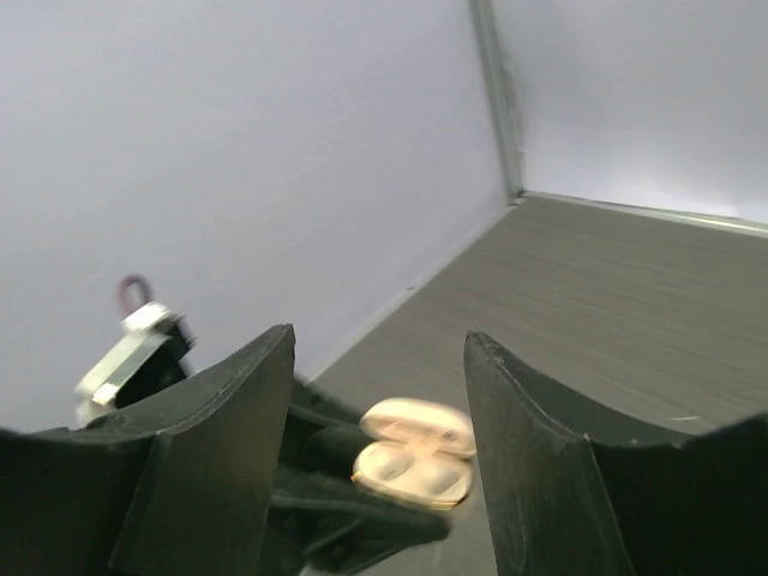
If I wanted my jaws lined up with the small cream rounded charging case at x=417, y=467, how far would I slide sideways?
Right by 0.016 metres

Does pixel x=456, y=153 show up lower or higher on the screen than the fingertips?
Higher

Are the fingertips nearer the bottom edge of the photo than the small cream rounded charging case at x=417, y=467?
No

